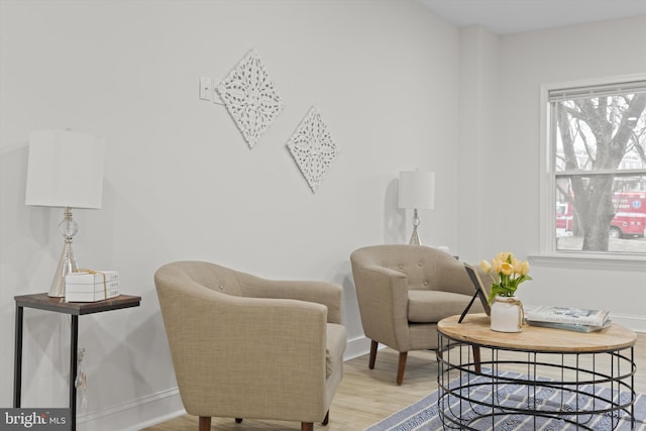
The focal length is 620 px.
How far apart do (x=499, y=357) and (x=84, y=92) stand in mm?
3258

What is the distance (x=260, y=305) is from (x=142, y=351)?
2.79 ft

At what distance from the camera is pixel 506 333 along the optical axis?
2627mm

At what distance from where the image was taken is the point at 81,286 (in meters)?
2.20

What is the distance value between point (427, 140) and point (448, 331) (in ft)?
9.81

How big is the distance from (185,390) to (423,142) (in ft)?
11.3

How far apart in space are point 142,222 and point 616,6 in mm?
4490

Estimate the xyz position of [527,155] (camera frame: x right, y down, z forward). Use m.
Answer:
(1.99, -0.58, 5.99)

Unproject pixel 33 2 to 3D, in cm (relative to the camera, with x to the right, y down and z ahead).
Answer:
(-114, -84, 243)

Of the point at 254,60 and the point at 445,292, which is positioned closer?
the point at 254,60

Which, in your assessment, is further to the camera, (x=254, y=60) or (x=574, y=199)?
(x=574, y=199)

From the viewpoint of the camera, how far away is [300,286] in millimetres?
3039

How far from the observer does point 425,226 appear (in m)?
5.29

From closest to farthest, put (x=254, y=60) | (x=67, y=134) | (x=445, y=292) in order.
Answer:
1. (x=67, y=134)
2. (x=254, y=60)
3. (x=445, y=292)

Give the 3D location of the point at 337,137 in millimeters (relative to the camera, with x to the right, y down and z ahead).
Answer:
(101, -537, 4254)

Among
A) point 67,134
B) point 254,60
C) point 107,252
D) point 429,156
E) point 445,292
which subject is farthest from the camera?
point 429,156

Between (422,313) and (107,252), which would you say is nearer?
(107,252)

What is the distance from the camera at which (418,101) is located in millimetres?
5242

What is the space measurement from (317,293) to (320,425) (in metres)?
0.62

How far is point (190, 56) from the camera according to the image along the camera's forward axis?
122 inches

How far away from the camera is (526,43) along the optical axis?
6.02 metres

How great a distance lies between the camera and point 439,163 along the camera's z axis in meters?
5.57

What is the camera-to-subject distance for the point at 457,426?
2848 millimetres
